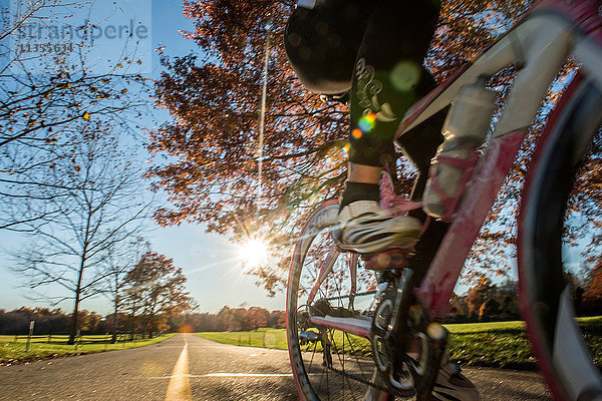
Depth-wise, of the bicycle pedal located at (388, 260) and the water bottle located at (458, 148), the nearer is the water bottle.
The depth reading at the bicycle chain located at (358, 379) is 0.868 m.
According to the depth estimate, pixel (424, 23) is 0.806 m from the camera.
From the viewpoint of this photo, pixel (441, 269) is 0.627 m away.
